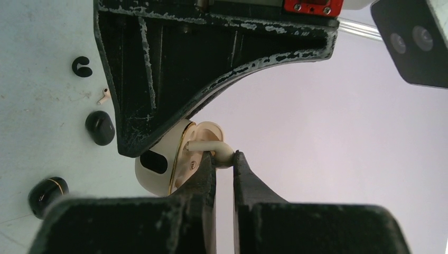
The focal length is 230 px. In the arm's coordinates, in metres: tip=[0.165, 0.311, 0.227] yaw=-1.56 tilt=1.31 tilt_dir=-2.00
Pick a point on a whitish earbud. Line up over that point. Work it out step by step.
Whitish earbud: pixel (208, 145)
Spot straight below the gripper: left of the picture
Error right in the picture ≈ 0.000 m
Error up in the picture ≈ 0.015 m
Picture right, in the arm's axes = (cos(yaw), sin(yaw)) = (cos(-1.56), sin(-1.56)) = (0.011, -1.000)
Picture up, in the arm's axes = (-sin(yaw), cos(yaw)) = (1.000, 0.011)
Move = error right × picture right + error up × picture up = 0.000 × (0.011, -1.000) + 0.015 × (1.000, 0.011) = (0.015, 0.000) m
Target = tip + move = (0.165, 0.311) + (0.015, 0.000) = (0.180, 0.311) m
Distance to move = √(0.015² + 0.000²) = 0.015 m
Lined up before moving (within 0.02 m)? 0.015 < 0.02, so yes
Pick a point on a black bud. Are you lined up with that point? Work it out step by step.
Black bud: pixel (82, 65)
Spot straight below the gripper: left of the picture
Error right in the picture ≈ 0.077 m
Error up in the picture ≈ -0.114 m
Picture right, in the arm's axes = (cos(yaw), sin(yaw)) = (cos(-1.56), sin(-1.56)) = (0.011, -1.000)
Picture up, in the arm's axes = (-sin(yaw), cos(yaw)) = (1.000, 0.011)
Move = error right × picture right + error up × picture up = 0.077 × (0.011, -1.000) + (-0.114) × (1.000, 0.011) = (-0.113, -0.078) m
Target = tip + move = (0.165, 0.311) + (-0.113, -0.078) = (0.052, 0.233) m
Distance to move = √((-0.113)² + (-0.078)²) = 0.137 m
Lined up (within 0.02 m)? 0.137 ≥ 0.02, so no
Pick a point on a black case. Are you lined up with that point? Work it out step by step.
Black case: pixel (99, 127)
Spot straight below the gripper: left of the picture
Error right in the picture ≈ 0.011 m
Error up in the picture ≈ -0.179 m
Picture right, in the arm's axes = (cos(yaw), sin(yaw)) = (cos(-1.56), sin(-1.56)) = (0.011, -1.000)
Picture up, in the arm's axes = (-sin(yaw), cos(yaw)) = (1.000, 0.011)
Move = error right × picture right + error up × picture up = 0.011 × (0.011, -1.000) + (-0.179) × (1.000, 0.011) = (-0.179, -0.013) m
Target = tip + move = (0.165, 0.311) + (-0.179, -0.013) = (-0.014, 0.298) m
Distance to move = √((-0.179)² + (-0.013)²) = 0.179 m
Lined up (within 0.02 m)? 0.179 ≥ 0.02, so no
